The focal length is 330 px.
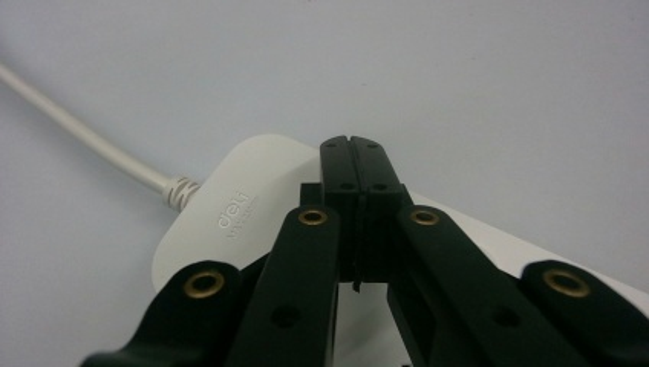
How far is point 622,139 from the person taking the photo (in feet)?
0.543

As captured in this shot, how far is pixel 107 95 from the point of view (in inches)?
6.84

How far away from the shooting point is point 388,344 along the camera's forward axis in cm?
9.0

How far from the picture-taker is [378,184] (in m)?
0.088

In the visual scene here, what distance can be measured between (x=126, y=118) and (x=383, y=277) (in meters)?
0.151

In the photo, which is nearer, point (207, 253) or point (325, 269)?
point (325, 269)

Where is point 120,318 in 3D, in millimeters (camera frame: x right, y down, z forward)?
(-74, 49, 119)

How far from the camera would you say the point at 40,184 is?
0.477 ft

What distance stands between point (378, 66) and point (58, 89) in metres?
0.173

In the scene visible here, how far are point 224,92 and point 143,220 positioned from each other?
0.255 ft

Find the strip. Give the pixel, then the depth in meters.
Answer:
(230, 219), 0.107 meters

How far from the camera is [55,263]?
5.05 inches

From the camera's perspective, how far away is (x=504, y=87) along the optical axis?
18.1cm

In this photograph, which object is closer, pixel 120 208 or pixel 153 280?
pixel 153 280

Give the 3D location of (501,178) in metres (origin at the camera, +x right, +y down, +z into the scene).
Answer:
(0.081, -0.003, 0.153)

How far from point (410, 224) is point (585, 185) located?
12.6 cm

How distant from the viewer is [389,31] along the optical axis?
8.00 inches

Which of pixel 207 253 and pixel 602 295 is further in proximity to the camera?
pixel 207 253
